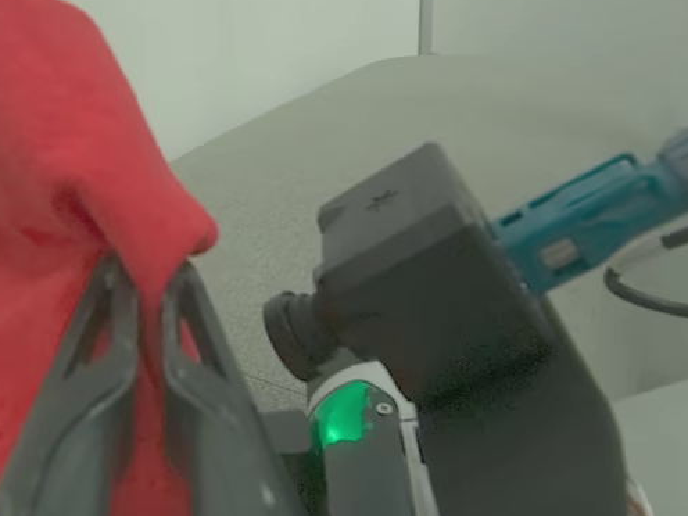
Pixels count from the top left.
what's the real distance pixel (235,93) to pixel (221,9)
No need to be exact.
14 centimeters.
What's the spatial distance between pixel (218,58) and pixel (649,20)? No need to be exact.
74 centimeters.
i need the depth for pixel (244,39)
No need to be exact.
109 centimeters.
